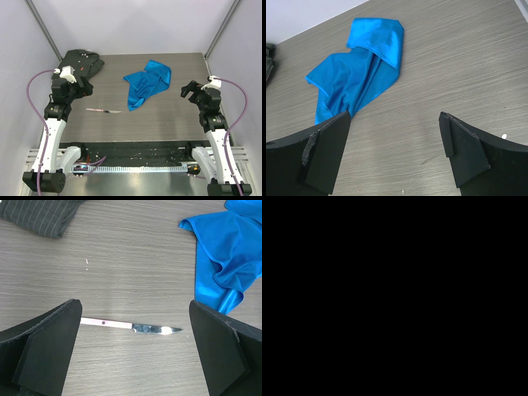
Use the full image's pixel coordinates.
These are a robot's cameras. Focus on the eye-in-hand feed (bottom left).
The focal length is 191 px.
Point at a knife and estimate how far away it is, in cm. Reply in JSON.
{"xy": [131, 326], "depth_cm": 39.4}
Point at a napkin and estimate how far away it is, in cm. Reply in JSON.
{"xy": [235, 256], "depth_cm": 49.8}
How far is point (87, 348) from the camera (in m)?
0.362
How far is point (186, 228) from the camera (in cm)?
48.9
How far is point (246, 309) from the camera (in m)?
0.488
